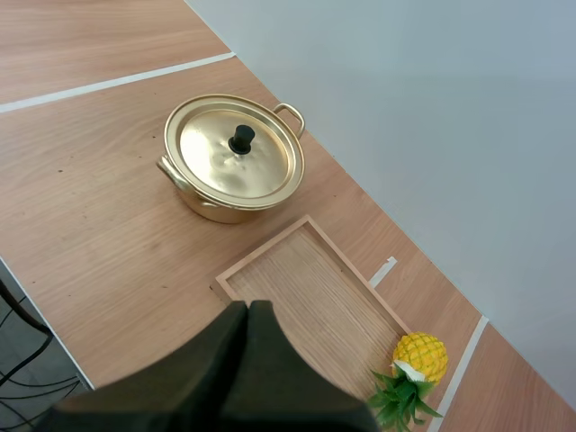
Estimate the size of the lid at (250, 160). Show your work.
Actual size ≈ 16.9 cm
Opposite edges: (168, 119), (298, 184)
Apparent size = √((298 − 168)² + (184 − 119)²) = 145 px
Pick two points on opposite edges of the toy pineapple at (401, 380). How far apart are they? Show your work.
Actual size ≈ 6.0 cm
Opposite edges: (377, 378), (436, 384)
Apparent size = √((436 − 377)² + (384 − 378)²) = 59 px
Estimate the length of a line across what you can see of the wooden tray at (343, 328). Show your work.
Actual size ≈ 19.9 cm
Opposite edges: (257, 249), (372, 376)
Apparent size = √((372 − 257)² + (376 − 249)²) = 171 px
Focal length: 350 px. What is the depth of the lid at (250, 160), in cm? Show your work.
Distance from the camera = focal length × actual size ÷ apparent size = 350 × 16.9 ÷ 145 = 40.8 cm
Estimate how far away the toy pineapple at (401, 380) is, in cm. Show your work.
Distance from the camera = focal length × actual size ÷ apparent size = 350 × 6.0 ÷ 59 = 35.6 cm
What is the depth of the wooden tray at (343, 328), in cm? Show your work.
Distance from the camera = focal length × actual size ÷ apparent size = 350 × 19.9 ÷ 171 = 40.7 cm
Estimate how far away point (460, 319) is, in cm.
51.3
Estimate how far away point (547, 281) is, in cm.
44.8
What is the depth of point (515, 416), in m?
0.461
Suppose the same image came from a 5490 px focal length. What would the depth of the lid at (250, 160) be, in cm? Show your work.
Distance from the camera = focal length × actual size ÷ apparent size = 5490 × 16.9 ÷ 145 = 639.9 cm
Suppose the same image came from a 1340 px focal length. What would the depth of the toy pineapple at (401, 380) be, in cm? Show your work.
Distance from the camera = focal length × actual size ÷ apparent size = 1340 × 6.0 ÷ 59 = 136.3 cm
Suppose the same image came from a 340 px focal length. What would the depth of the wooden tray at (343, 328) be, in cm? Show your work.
Distance from the camera = focal length × actual size ÷ apparent size = 340 × 19.9 ÷ 171 = 39.6 cm
